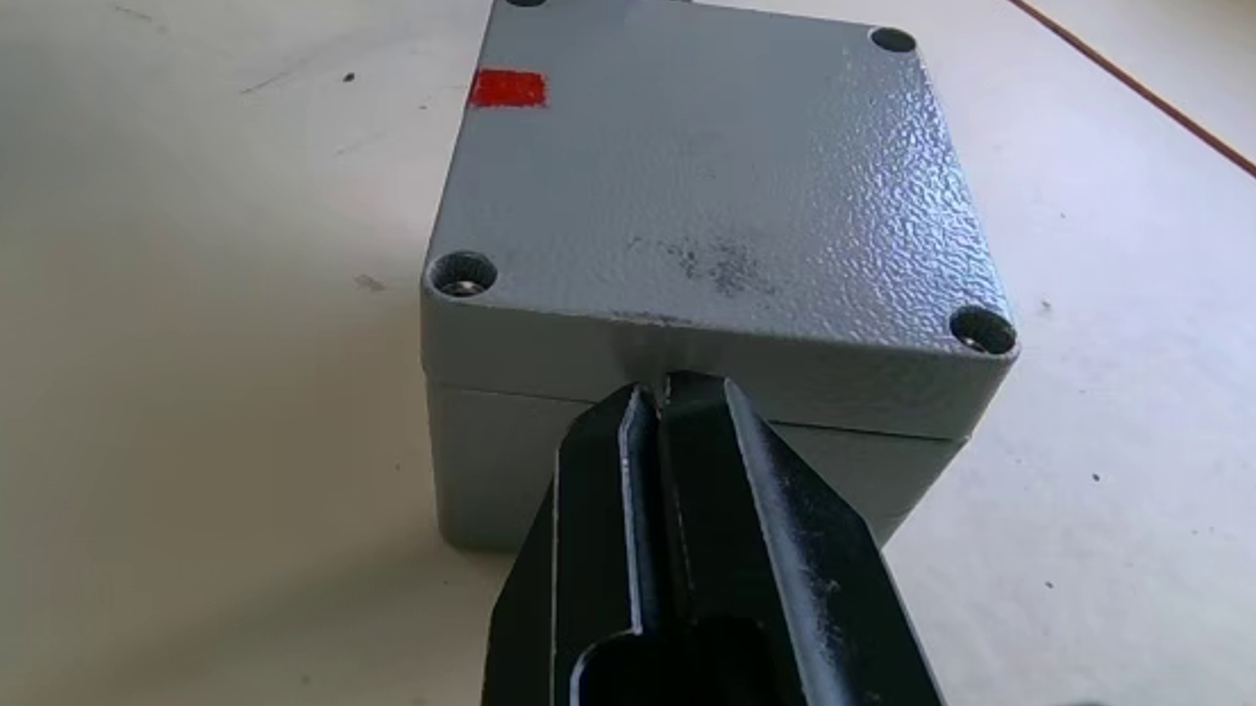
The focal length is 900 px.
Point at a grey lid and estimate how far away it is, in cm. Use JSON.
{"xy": [732, 194], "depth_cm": 11.3}
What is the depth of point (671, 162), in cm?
11.7
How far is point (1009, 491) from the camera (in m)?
0.158
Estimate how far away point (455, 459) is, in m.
0.120
